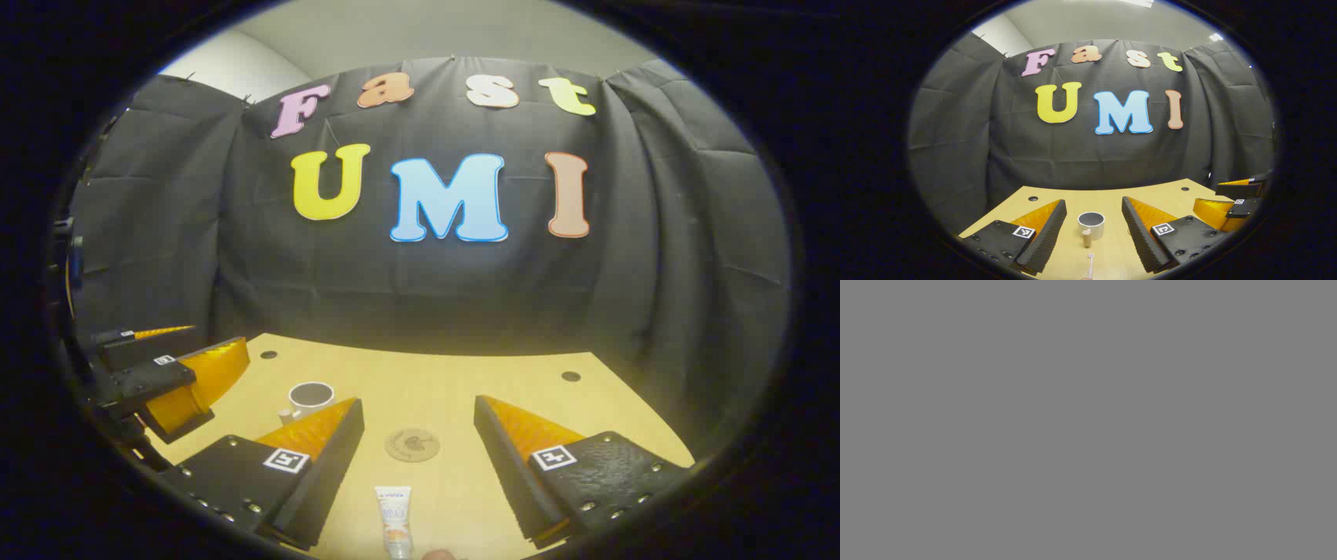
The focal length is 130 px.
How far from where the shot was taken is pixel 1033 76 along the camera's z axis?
27.43 inches

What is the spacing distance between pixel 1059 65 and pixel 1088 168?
793mm

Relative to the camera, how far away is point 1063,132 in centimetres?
69.0

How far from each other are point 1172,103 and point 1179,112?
0.082 metres

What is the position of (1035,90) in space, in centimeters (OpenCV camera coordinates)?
(-34.4, -37.6, 68.7)

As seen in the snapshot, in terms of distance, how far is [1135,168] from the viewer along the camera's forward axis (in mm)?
670

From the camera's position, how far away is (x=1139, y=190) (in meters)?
0.492

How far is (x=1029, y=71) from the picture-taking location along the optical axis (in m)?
0.680

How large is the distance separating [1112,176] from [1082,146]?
254mm

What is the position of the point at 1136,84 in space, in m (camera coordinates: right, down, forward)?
(0.307, -0.411, 0.675)

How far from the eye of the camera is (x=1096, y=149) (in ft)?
2.234

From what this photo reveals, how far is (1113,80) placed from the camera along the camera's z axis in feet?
2.232

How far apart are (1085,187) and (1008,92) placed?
909 mm

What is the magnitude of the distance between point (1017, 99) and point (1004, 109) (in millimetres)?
128

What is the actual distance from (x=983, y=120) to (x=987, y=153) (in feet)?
0.899

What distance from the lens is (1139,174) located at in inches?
26.26

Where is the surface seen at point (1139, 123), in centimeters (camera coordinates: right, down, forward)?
(29.6, -11.8, 66.9)

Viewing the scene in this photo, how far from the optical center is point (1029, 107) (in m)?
0.694
